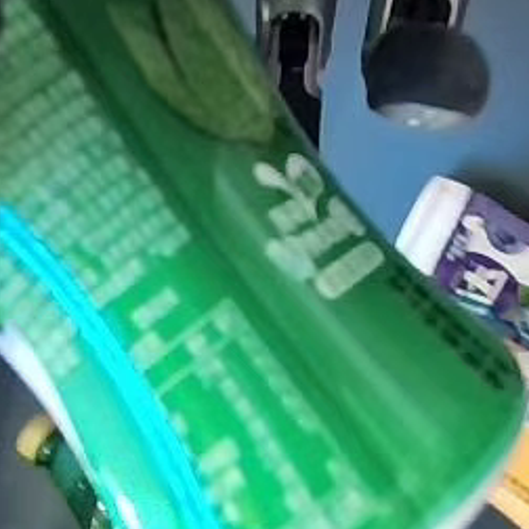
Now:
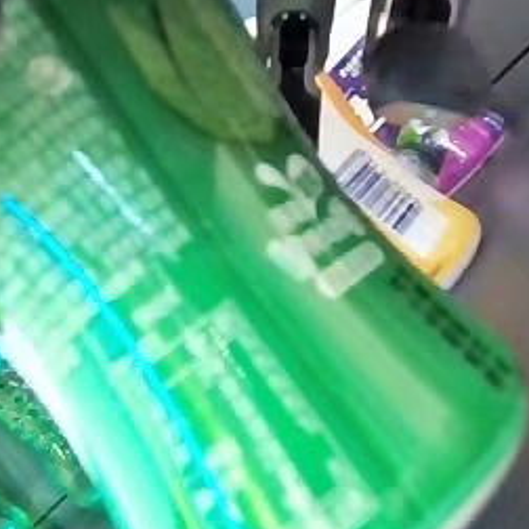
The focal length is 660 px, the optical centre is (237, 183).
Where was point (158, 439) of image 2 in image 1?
moved
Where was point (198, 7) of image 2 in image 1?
on the gripper
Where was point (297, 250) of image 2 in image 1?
moved
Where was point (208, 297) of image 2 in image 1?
moved
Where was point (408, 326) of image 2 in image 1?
on the gripper
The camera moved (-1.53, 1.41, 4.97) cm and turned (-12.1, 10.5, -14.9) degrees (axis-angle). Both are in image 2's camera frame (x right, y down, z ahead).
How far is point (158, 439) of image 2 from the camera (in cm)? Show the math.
Match in image 1: it moved, so can't triangulate
Depth by eye ~ 6.9 cm
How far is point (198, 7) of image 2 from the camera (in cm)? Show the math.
Match in image 1: it moves with the camera, so can't triangulate
Depth by eye ~ 8.1 cm
